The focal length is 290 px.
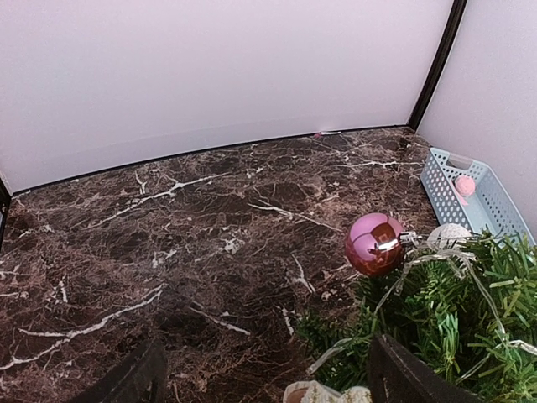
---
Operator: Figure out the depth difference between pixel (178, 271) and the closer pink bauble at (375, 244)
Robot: 203 mm.
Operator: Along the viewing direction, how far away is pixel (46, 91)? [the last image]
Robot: 381 mm.
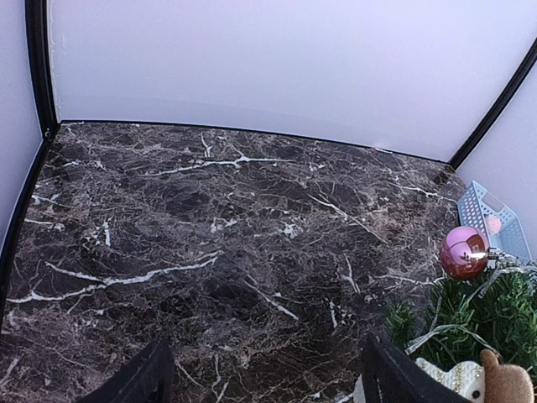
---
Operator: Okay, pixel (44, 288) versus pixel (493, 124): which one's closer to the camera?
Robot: Pixel (44, 288).
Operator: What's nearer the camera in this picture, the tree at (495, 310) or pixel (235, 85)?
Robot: The tree at (495, 310).
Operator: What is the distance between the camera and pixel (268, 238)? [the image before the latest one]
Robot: 455 mm.
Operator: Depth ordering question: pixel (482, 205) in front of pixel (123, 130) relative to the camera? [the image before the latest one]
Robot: No.
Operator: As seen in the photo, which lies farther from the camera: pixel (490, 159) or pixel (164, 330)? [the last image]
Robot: Pixel (490, 159).
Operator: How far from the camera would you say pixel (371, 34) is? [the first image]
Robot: 584 mm.
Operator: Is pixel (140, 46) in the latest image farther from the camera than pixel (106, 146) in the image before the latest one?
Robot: No.
